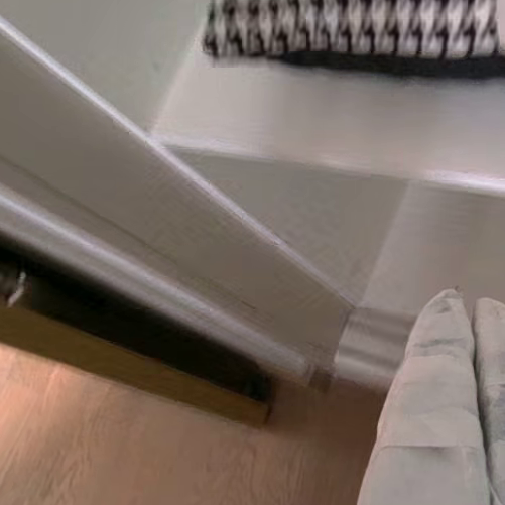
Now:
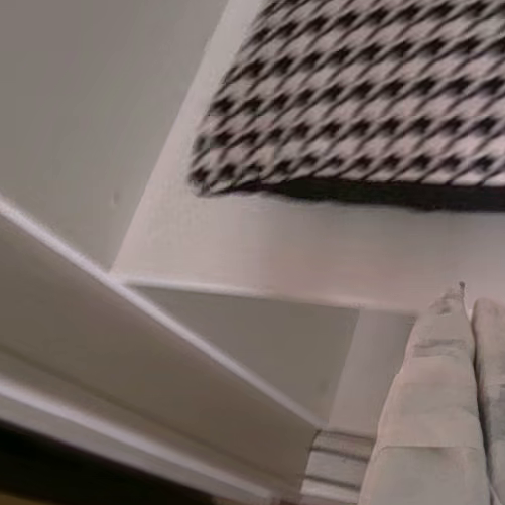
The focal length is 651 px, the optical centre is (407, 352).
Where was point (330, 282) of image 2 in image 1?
[324, 148]
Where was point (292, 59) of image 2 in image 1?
out of view
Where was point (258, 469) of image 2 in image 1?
[291, 334]
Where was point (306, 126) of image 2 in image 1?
[300, 0]
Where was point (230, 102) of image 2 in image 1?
out of view
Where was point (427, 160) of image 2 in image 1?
[398, 31]
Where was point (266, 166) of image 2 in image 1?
[268, 39]
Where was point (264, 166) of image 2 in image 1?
[267, 39]
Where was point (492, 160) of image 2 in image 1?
[449, 31]
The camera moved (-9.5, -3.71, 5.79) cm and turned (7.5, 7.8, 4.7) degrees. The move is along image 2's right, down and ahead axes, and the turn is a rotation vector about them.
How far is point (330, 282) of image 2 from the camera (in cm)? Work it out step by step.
In image 1: (324, 148)
Lens distortion: small
Corrected for the turn = (324, 148) rotated by (-7.5, -7.8, -4.7) degrees = (223, 245)
Shift in x = 223 - 330 = -107 px
Pixels from centre = 223 - 407 = -184 px
Depth = (focal length * move right - pixels from centre * move ahead) / shift = (651 * (-9.5) - (-184) * 5.79) / (-107) = (-6184.5 - (-1065.36)) / (-107) = -5119.14 / (-107) = 47.8 cm
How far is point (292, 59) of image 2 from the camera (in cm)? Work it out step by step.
In image 1: out of view, so can't triangulate
Depth ≈ 41.4 cm
